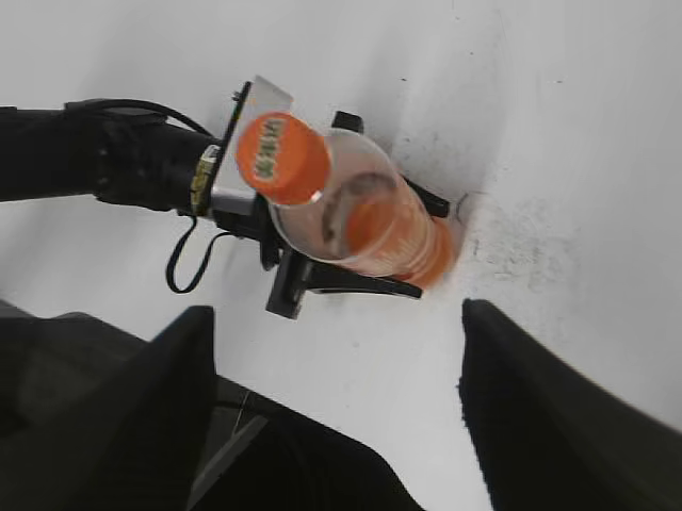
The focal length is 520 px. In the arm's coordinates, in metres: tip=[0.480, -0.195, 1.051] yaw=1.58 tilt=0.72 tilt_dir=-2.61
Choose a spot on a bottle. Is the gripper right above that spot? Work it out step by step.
Bottle: pixel (378, 226)
Where the gripper would land: (484, 335)
Error right in the image: about -0.019 m
Error up in the image: about 0.047 m
Image right, in the arm's axes = (cos(yaw), sin(yaw)) = (cos(1.58), sin(1.58)) = (-0.009, 1.000)
Image up, in the arm's axes = (-sin(yaw), cos(yaw)) = (-1.000, -0.009)
Move = error right * image right + error up * image up = -0.019 * (-0.009, 1.000) + 0.047 * (-1.000, -0.009) = (-0.047, -0.019) m
Target = tip + move = (0.480, -0.195) + (-0.047, -0.019) = (0.433, -0.214) m
Length of the move = sqrt((-0.047)^2 + (-0.019)^2) = 0.051 m
Lined up (within 0.02 m)? 0.051 >= 0.02, so no
